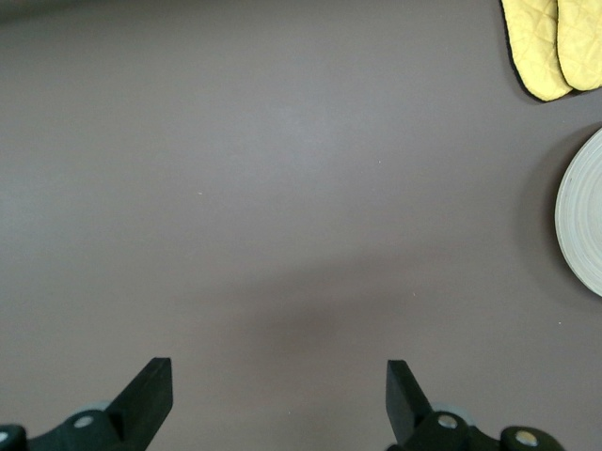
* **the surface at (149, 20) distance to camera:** 54 centimeters.
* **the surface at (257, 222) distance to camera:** 56 centimeters.
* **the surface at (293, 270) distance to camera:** 57 centimeters.
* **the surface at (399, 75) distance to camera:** 54 centimeters.
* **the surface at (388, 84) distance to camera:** 54 centimeters.
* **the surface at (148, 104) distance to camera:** 55 centimeters.
